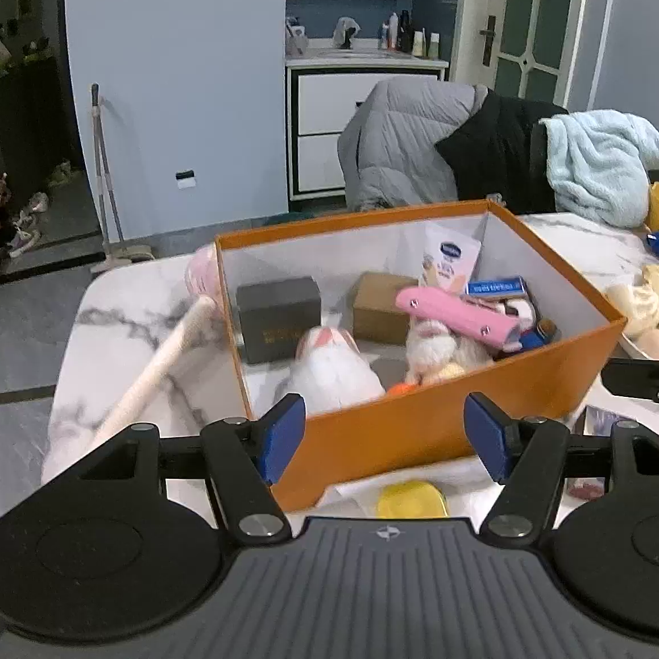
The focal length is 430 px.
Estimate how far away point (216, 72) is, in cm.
144.3
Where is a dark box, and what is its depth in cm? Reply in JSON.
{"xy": [278, 318], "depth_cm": 36.3}
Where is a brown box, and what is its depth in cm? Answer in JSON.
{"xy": [382, 307], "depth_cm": 40.5}
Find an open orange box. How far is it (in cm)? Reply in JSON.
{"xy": [444, 409], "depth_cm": 26.1}
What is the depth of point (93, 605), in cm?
3.4
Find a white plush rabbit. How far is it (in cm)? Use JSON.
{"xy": [334, 369], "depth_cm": 31.0}
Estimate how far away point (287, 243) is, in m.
0.387
